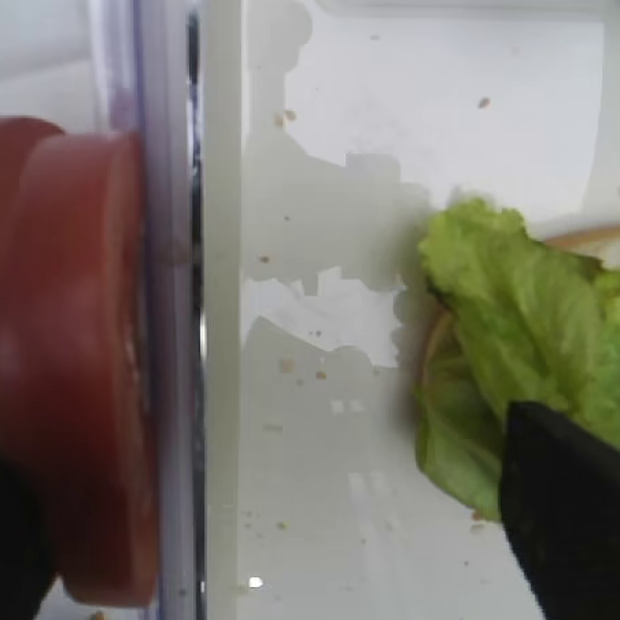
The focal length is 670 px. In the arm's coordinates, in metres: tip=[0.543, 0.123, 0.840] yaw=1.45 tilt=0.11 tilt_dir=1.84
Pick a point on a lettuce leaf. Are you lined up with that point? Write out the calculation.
Lettuce leaf: at (552, 329)
Going straight down, the gripper lands at: (263, 335)
Offset right in the image ≈ 0.059 m
Offset up in the image ≈ 0.011 m
Image right, in the arm's axes = (cos(yaw), sin(yaw)) = (cos(1.45), sin(1.45)) = (0.121, 0.993)
Image up, in the arm's axes = (-sin(yaw), cos(yaw)) = (-0.993, 0.121)
Move = offset right × image right + offset up × image up = 0.059 × (0.121, 0.993) + 0.011 × (-0.993, 0.121) = (-0.004, 0.060) m
Target = tip + move = (0.543, 0.123) + (-0.004, 0.060) = (0.539, 0.183) m
Distance to move = √((-0.004)² + 0.060²) = 0.060 m
Lined up (within 0.02 m)? 0.060 ≥ 0.02, so no
